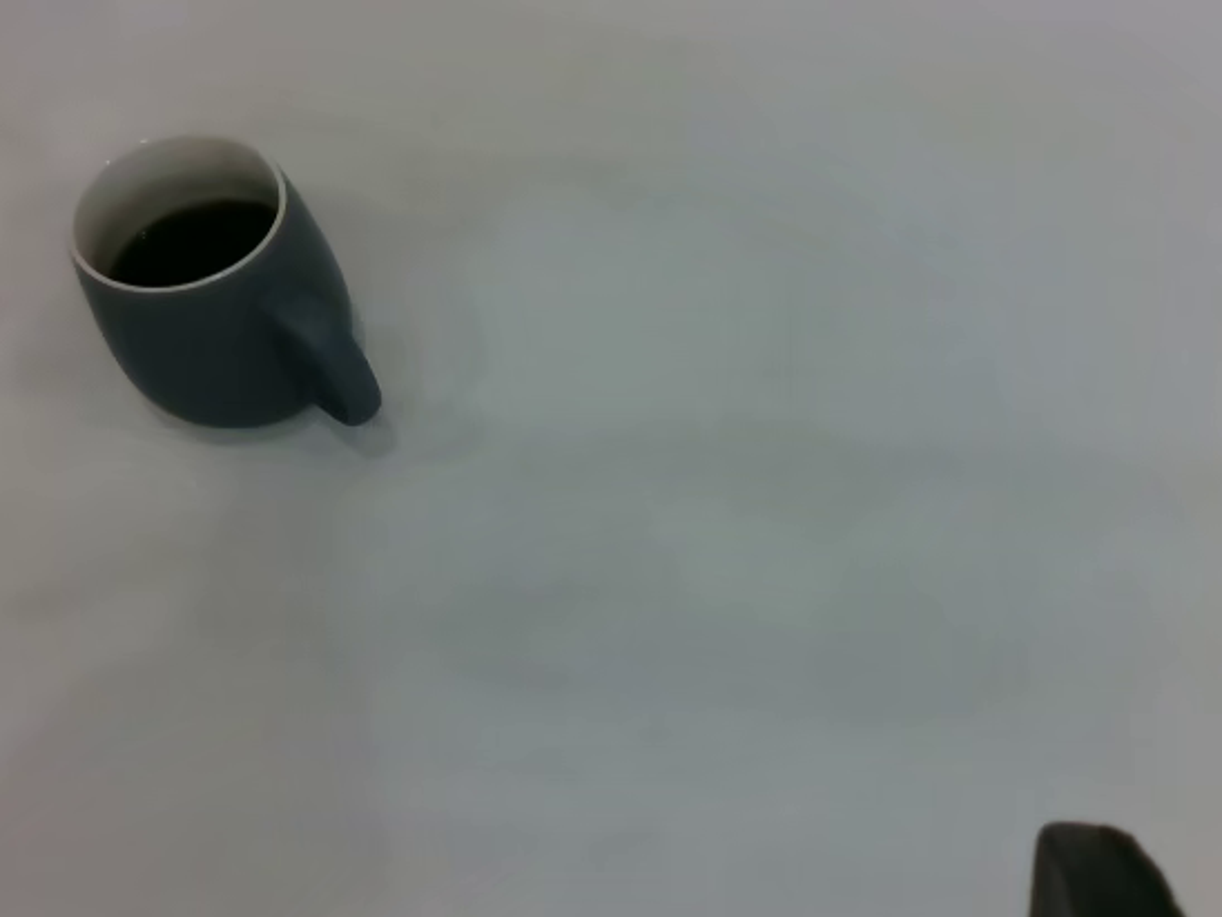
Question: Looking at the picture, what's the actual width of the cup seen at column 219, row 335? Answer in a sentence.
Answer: From the image, the width of the cup seen at column 219, row 335 is estimated at 0.095 m.

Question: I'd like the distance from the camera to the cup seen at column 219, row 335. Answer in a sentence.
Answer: Relative to the camera, the cup seen at column 219, row 335 sits at a depth of 0.529 m.

